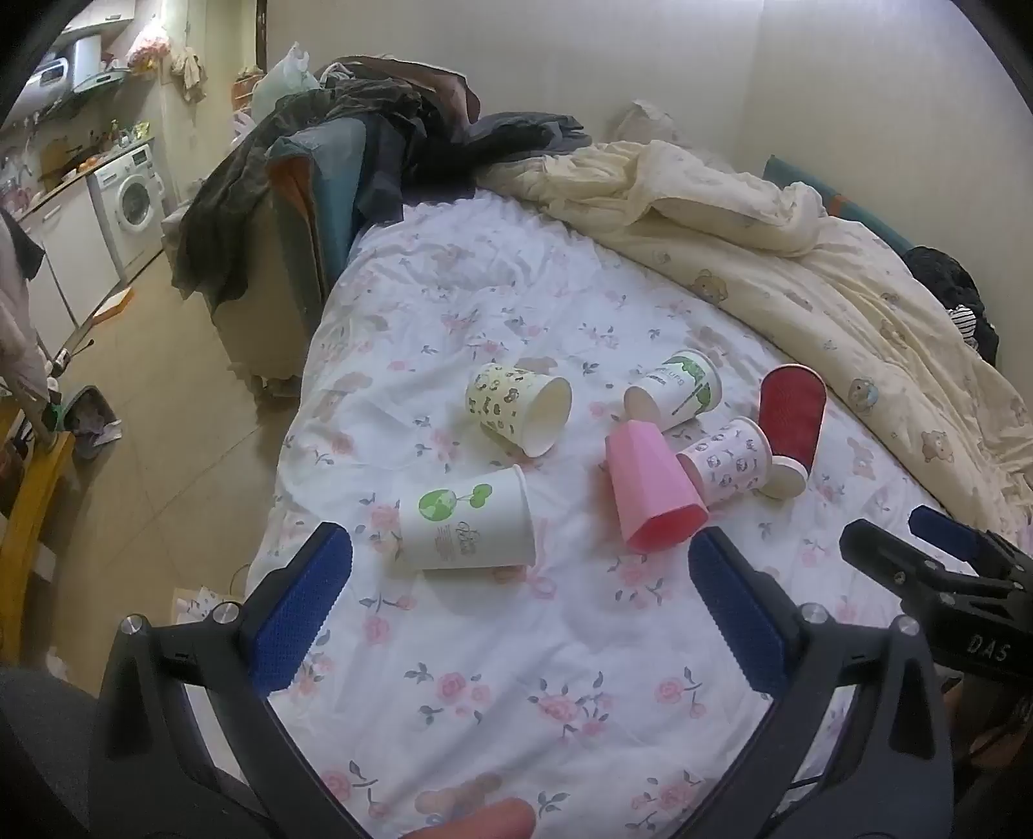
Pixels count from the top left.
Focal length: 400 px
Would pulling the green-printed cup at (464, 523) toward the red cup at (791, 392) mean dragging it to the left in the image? no
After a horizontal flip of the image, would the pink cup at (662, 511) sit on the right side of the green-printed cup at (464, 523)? no
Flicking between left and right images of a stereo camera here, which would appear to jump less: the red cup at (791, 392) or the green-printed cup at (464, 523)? the red cup
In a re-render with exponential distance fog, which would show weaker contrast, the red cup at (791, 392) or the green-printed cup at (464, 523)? the red cup
